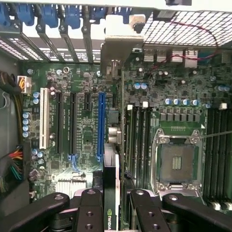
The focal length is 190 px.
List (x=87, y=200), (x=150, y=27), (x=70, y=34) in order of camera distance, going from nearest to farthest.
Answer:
(x=87, y=200) → (x=70, y=34) → (x=150, y=27)

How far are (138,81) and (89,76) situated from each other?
0.073 meters

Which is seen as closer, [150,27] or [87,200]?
[87,200]

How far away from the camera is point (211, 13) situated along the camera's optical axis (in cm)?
15.6

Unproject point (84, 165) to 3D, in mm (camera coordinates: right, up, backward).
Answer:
(-47, -73, -279)

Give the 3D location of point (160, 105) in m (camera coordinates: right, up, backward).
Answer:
(0.065, 0.015, -0.288)

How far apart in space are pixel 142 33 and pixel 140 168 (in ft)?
0.605

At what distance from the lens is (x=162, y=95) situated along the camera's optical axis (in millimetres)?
287

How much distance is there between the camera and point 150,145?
288 millimetres

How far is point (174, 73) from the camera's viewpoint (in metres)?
0.288

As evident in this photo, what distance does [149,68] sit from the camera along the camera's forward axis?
283 mm

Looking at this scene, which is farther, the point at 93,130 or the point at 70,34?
the point at 93,130

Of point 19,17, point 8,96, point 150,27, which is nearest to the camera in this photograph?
point 19,17

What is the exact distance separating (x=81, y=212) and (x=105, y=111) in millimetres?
202

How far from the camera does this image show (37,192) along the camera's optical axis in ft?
0.898

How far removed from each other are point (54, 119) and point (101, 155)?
0.086 meters

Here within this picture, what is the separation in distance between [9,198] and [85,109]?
0.143 metres

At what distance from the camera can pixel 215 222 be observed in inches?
3.20

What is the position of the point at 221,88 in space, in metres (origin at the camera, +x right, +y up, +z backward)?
(0.155, 0.041, -0.289)

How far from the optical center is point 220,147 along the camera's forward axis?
0.295 metres

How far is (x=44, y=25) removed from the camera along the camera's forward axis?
0.164 meters

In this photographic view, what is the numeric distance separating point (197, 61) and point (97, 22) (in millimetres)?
182

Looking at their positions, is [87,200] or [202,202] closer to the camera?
[87,200]
